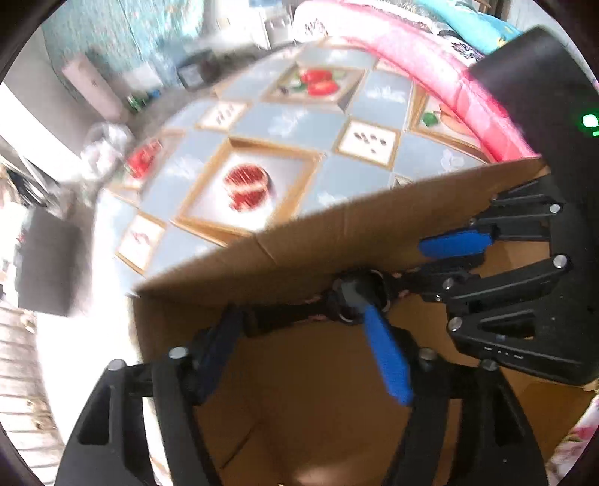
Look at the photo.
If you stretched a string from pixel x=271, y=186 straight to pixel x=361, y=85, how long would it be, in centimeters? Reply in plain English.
It's about 21.9 centimeters.
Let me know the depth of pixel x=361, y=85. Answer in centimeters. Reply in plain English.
Estimated at 26.6 centimeters.
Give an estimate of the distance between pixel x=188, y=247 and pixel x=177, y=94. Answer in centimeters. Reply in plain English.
That's roughly 160.8 centimeters.
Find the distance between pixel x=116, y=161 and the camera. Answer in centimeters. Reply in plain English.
I'd say 100.5 centimeters.
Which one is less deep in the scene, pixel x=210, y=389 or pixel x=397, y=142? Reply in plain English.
Should be pixel x=210, y=389.
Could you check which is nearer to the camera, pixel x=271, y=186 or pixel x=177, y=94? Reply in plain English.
That would be pixel x=271, y=186.
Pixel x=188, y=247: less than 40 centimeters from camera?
Yes.
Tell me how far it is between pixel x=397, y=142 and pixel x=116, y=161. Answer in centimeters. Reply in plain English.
Somewhere around 153.5 centimeters.
